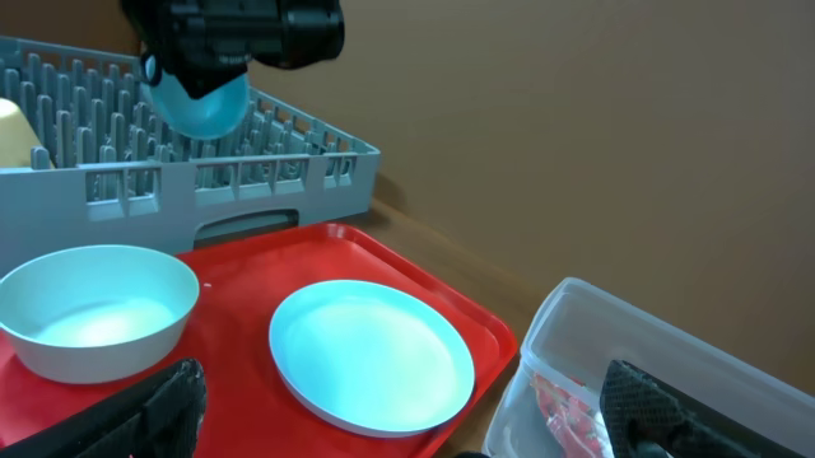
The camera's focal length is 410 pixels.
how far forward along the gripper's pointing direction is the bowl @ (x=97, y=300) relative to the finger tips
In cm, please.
approx. 20.4 centimeters
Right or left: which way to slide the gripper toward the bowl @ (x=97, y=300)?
left
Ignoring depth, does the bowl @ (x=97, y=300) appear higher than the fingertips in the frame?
yes
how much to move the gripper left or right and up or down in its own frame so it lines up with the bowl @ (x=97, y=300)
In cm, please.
left by 25.0 centimeters / down by 12.1 centimeters
